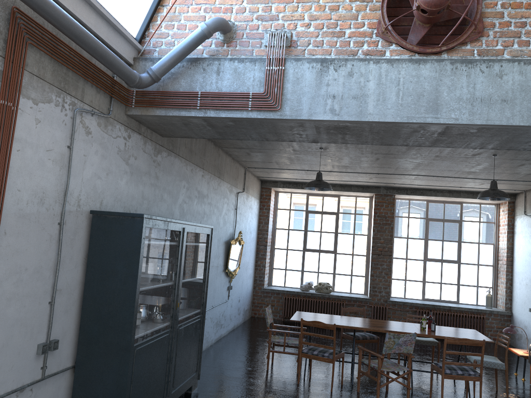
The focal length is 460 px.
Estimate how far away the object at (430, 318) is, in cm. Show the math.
Edge pixels: (430, 310), (429, 330)
True span ≈ 33.4 cm
Span in the image = √((430 - 429)² + (330 - 310)²) = 20 px
Distance from the camera = focal length × true span / span in the image = 460 × 33.4 / 20 = 768.2 cm
